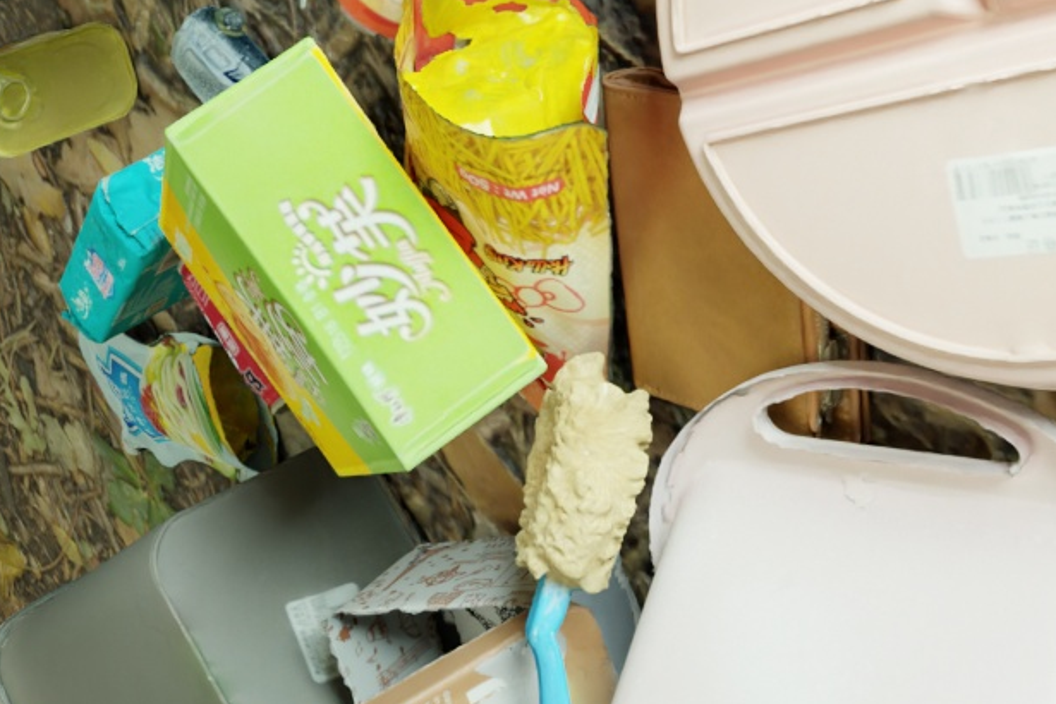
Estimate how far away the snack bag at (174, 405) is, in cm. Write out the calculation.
Endpoints: (77, 332), (270, 465)
Actual size ≈ 14.9 cm
Apparent size = √((270 - 77)² + (465 - 332)²) = 234 px
Focal length ≈ 1580 px
Depth = focal length · actual size / apparent size = 1580 · 14.9 / 234 = 100.6 cm
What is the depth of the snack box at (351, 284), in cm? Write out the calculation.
Endpoints: (204, 101), (450, 441)
Actual size ≈ 18.1 cm
Apparent size = √((450 - 204)² + (441 - 101)²) = 420 px
Depth = focal length · actual size / apparent size = 1580 · 18.1 / 420 = 68.1 cm
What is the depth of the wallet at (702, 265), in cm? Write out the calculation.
Endpoints: (617, 71), (856, 442)
Actual size ≈ 16.2 cm
Apparent size = √((856 - 617)² + (442 - 71)²) = 441 px
Depth = focal length · actual size / apparent size = 1580 · 16.2 / 441 = 58.0 cm
